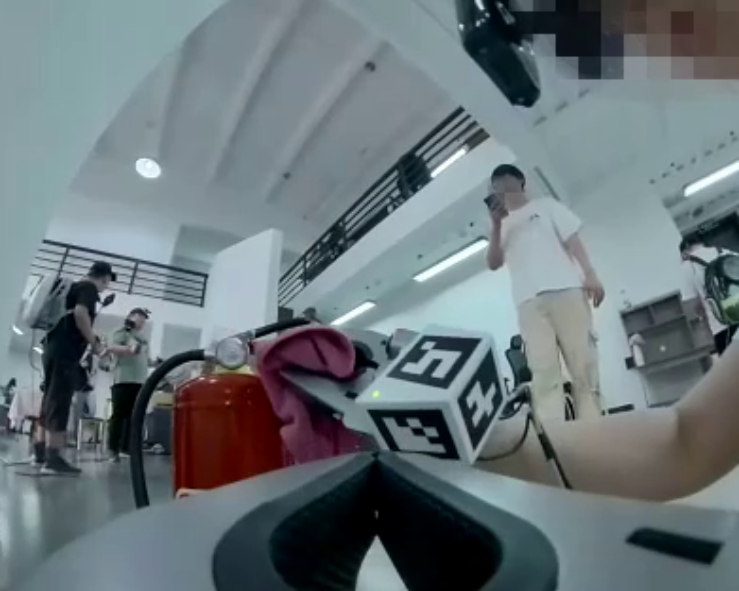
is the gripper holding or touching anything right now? No, the gripper doesn't appear to be holding anything.
Depth to the point at 448,216, please. Roughly is fine. Tell me briefly. Roughly 10 feet.
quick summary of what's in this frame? A wrist-camera view of a bright indoor hall with railed balconies, showing a red fire extinguisher, a pink cloth, a cube with black-and-white markers, someone's bare arm and several people standing around.
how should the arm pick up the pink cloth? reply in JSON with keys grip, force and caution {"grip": "pinch a loose fold", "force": "light", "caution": "avoid snagging nearby objects and keep clear of the person's arm"}
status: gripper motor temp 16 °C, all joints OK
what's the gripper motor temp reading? The gripper motor temp is 16 °C.
Give me the difference in range between the point at 558,184 and the point at 350,342, the first being farther. Roughly is fine. Tell me briefly. Close to 7 feet.
Please tell me the depth of the point at 403,301 as seen from the camera. Roughly is fine. Tell me briefly. 15 feet or so.
